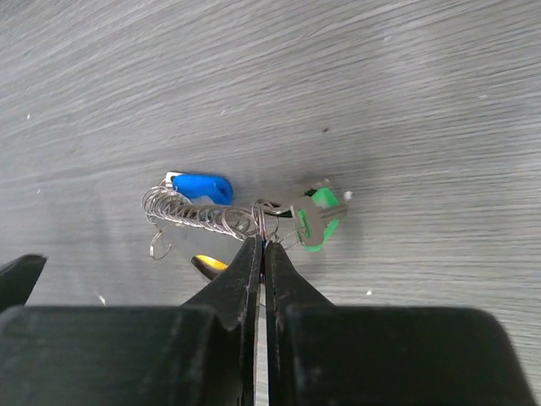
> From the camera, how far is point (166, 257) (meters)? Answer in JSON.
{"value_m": 0.291}
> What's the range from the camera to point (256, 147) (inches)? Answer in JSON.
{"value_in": 8.9}
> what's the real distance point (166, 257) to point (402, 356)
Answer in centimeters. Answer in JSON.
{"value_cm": 27.9}
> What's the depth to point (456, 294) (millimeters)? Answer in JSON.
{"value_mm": 192}
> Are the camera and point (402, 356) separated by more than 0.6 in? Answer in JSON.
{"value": true}
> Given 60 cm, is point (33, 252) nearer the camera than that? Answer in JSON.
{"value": true}
